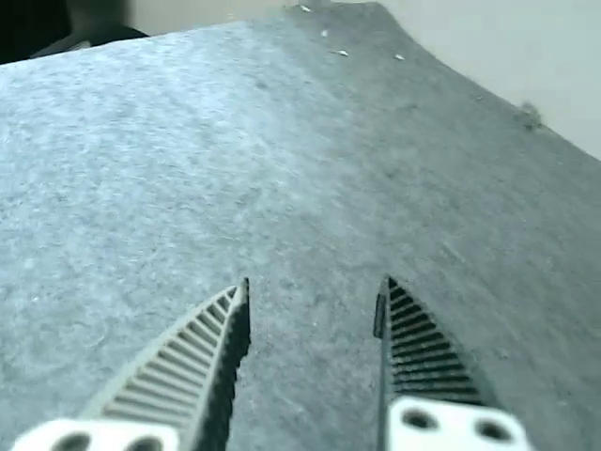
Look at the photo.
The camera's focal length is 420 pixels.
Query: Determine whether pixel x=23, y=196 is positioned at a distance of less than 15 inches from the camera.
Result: Yes
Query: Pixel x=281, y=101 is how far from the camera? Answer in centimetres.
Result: 34.0 centimetres
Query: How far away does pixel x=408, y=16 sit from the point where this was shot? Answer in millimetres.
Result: 495 millimetres
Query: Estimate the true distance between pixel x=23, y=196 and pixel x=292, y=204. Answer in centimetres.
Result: 15.8 centimetres
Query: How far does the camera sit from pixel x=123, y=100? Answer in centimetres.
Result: 31.0 centimetres
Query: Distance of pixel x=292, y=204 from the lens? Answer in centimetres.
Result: 27.4 centimetres
